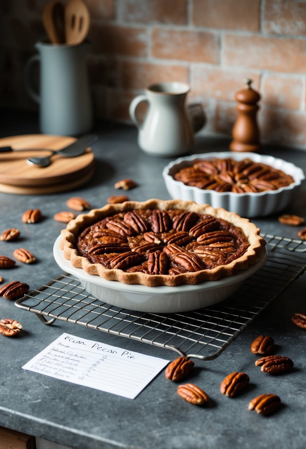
The handwritten recipe card at (96, 366) sits 3.2 ft from the camera.
From the lens, the golden crimped pie crust at (160, 278) is about 3.2 ft away.
Between the white ceramic pitcher at (164, 120) and the baked pecan pie in dish at (160, 242), the one that comes first in depth is the baked pecan pie in dish.
Out of the white ceramic pie dish at (157, 293) and the wooden pepper mill at (246, 120), the one further from the camera is the wooden pepper mill.
